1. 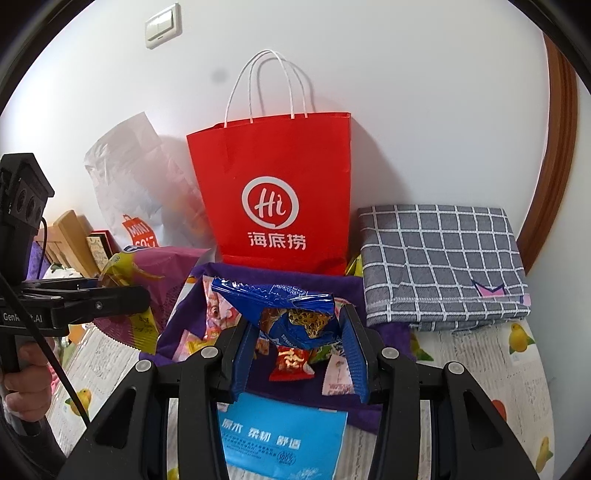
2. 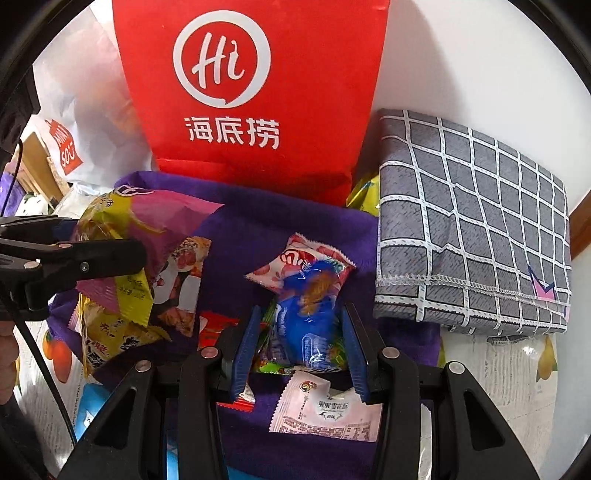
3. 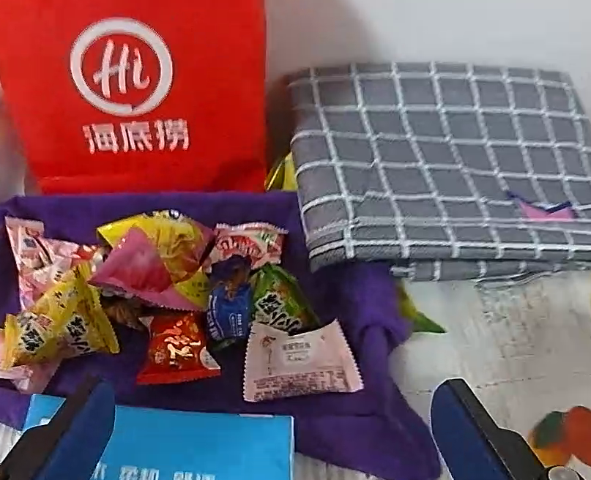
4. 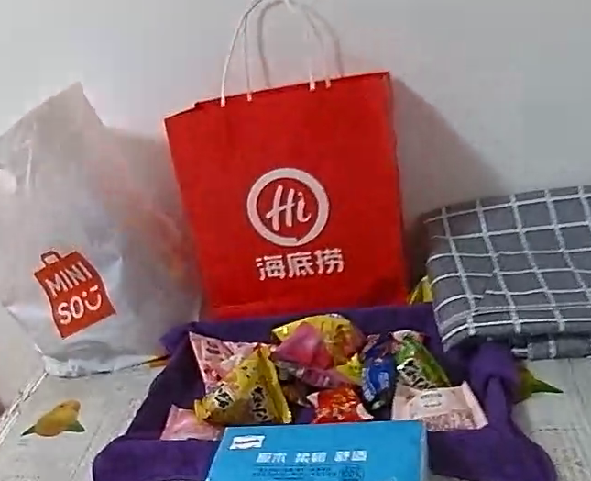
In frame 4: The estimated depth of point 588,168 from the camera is 0.628 m.
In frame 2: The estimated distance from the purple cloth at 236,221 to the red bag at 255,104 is 0.112 m.
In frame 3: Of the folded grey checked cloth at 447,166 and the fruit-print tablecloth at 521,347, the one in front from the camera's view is the fruit-print tablecloth.
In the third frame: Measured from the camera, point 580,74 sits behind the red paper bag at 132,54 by 0.146 m.
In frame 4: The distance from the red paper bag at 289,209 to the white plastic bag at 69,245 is 0.247 m.
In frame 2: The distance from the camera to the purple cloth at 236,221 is 0.213 m.
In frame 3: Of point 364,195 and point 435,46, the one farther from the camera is point 435,46.
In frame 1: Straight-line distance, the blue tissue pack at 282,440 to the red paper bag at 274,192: 0.294 m.
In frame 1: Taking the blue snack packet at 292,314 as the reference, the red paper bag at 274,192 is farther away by 0.201 m.
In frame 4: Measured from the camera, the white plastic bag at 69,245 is 0.596 m away.
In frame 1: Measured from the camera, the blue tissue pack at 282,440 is 0.156 m away.
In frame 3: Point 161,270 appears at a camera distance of 0.307 m.
